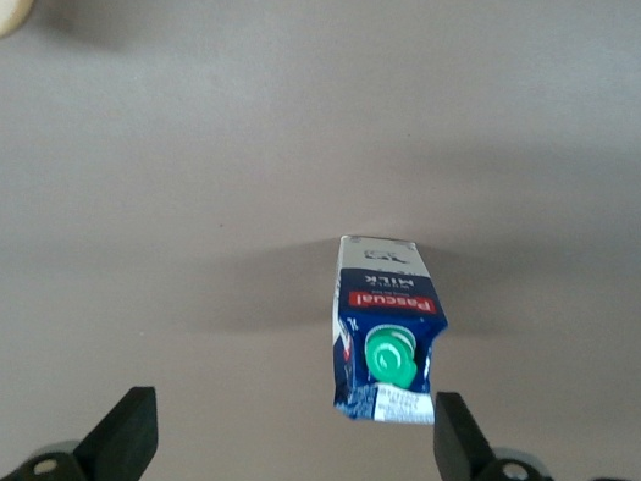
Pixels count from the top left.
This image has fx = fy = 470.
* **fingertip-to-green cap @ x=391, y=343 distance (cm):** 13.8
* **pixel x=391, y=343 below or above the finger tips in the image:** above
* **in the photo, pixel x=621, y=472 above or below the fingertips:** below
